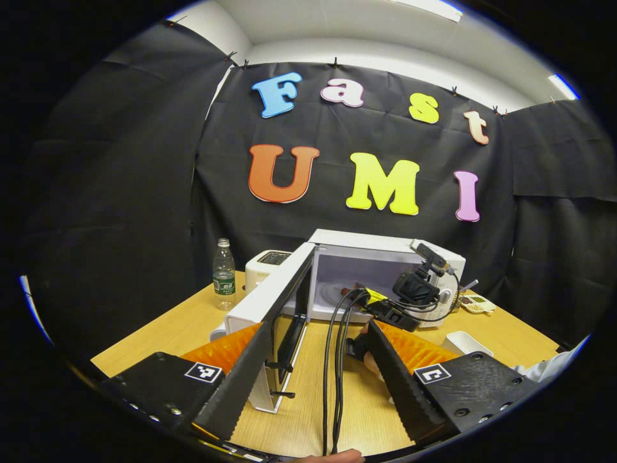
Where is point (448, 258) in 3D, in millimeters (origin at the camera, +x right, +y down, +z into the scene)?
(321, 70, 391)

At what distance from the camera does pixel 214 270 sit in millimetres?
483

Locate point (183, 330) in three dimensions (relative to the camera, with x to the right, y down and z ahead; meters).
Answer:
(-0.283, 0.246, 0.343)

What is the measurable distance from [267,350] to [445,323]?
0.586 metres

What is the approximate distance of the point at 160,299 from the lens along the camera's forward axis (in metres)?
0.673

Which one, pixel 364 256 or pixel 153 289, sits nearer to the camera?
pixel 364 256

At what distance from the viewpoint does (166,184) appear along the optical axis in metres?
0.671

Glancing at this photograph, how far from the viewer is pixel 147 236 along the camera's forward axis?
0.621m

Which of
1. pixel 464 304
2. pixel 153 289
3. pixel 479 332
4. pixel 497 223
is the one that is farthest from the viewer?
pixel 497 223

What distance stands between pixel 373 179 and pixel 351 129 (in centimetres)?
29.3

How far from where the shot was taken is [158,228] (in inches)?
26.24

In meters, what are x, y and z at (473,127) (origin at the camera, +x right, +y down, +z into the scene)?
(0.942, -0.707, 0.751)

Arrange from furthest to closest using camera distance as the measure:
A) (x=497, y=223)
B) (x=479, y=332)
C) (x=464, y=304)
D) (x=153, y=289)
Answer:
1. (x=497, y=223)
2. (x=153, y=289)
3. (x=464, y=304)
4. (x=479, y=332)

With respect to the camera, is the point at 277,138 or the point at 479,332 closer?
the point at 479,332

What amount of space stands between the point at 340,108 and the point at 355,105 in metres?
0.083

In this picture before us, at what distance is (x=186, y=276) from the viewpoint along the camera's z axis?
2.642ft

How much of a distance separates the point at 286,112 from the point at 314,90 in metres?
0.216

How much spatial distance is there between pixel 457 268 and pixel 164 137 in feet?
3.619

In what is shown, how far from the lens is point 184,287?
792mm

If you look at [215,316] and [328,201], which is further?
[328,201]

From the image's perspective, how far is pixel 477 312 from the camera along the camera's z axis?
47.5 cm

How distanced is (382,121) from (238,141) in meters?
0.684

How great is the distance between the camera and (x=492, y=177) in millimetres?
749
